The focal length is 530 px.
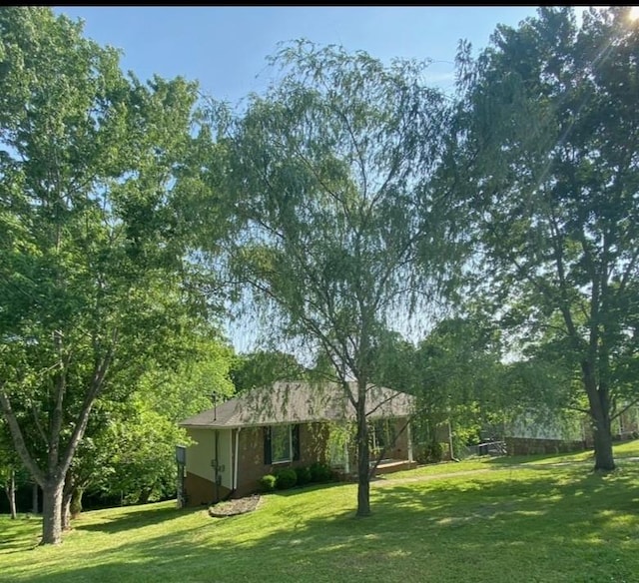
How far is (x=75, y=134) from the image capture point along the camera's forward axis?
476 inches

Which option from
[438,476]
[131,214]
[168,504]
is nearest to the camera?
[131,214]

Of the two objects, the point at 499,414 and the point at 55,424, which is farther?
the point at 55,424

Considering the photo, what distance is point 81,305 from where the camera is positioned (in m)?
10.4

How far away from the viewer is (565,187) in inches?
557

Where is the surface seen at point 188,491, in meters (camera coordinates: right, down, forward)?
(-4.98, 7.59, 20.19)

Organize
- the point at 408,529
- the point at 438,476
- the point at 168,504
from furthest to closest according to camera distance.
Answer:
the point at 168,504
the point at 438,476
the point at 408,529

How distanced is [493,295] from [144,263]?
904 centimetres

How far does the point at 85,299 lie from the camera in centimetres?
1075

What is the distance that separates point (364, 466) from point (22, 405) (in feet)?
31.0

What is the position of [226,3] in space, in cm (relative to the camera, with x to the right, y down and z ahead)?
(-40, -122, 225)

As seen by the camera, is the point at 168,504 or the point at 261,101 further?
the point at 168,504

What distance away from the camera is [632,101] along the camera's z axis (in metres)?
13.3

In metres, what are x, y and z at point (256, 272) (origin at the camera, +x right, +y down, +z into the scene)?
(-1.25, -0.38, 10.51)

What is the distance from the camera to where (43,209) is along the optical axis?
11.9m

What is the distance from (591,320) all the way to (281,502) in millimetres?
9228

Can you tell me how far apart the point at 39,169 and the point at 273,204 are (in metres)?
5.74

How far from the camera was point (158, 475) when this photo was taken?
717 inches

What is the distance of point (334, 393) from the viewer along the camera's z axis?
1103cm

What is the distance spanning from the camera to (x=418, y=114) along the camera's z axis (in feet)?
33.3

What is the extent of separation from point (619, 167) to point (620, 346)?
469 cm

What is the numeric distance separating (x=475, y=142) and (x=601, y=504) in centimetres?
752

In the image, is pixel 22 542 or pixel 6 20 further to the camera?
pixel 22 542
